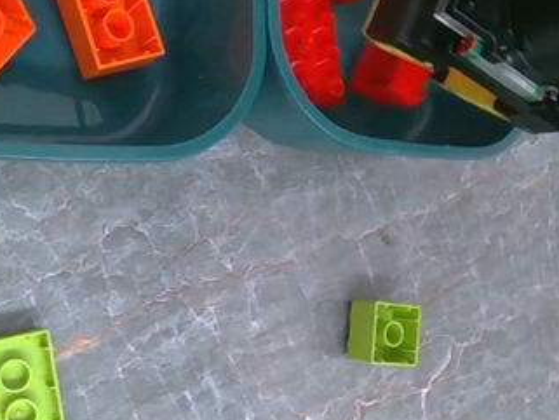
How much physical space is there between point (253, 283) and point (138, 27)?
13.1cm

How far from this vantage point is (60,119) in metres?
0.285

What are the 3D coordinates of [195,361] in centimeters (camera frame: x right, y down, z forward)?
(-3.9, 7.1, 31.5)

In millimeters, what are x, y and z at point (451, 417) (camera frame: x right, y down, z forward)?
(101, 122, 406)

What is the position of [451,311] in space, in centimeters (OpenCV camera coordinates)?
(10.1, 6.0, 41.3)

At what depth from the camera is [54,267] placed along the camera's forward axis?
0.282 meters

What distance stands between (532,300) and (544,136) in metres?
0.109

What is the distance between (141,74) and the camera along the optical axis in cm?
30.8

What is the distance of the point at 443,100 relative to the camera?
1.317 feet

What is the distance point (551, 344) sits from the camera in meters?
0.461

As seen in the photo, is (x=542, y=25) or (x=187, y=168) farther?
(x=187, y=168)

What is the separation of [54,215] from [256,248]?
0.102m

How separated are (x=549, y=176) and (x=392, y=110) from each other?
0.146 meters

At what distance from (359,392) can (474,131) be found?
150 mm

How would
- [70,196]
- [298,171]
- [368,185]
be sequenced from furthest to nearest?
[368,185] > [298,171] > [70,196]

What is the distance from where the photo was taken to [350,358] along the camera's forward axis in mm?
363

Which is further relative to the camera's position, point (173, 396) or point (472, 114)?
point (472, 114)

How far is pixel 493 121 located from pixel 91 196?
0.680 ft

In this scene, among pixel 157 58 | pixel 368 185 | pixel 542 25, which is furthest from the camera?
pixel 368 185

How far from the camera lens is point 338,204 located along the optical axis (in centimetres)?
37.1

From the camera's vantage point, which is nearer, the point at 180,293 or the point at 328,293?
the point at 180,293

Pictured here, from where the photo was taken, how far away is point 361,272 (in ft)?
1.233

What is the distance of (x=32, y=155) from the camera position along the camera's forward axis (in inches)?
8.46
